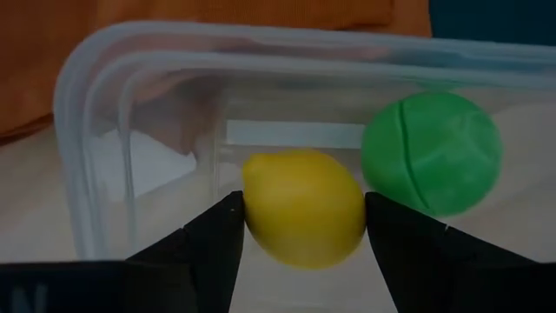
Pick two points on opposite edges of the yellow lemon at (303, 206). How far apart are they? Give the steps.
Actual size: about 4.4 cm
Edge pixels: (299, 150), (309, 269)
Size in pixels = sqrt((309 - 299)^2 + (269 - 150)^2) = 119 px
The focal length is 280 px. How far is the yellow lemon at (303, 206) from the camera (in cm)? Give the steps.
Distance from the camera = focal length * actual size / size in pixels = 280 * 4.4 / 119 = 10.4 cm
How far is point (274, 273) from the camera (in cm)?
16.9
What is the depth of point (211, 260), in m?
0.069
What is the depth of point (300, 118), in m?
0.139
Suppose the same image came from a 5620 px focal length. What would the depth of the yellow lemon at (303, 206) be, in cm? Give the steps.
Distance from the camera = focal length * actual size / size in pixels = 5620 * 4.4 / 119 = 207.8 cm
